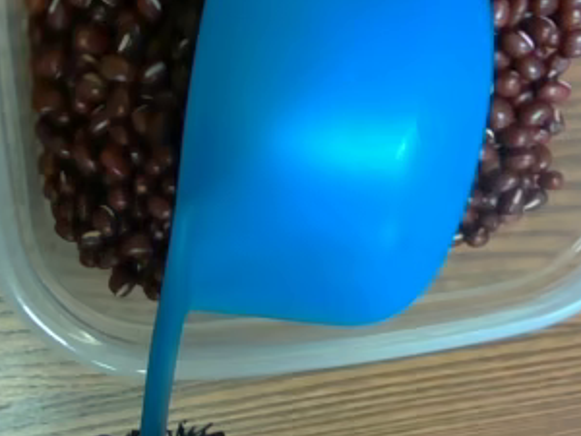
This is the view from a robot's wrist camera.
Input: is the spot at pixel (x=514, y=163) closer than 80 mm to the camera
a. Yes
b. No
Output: b.
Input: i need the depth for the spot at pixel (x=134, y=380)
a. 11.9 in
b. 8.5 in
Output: b.
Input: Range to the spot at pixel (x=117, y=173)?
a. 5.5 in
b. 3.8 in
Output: a.
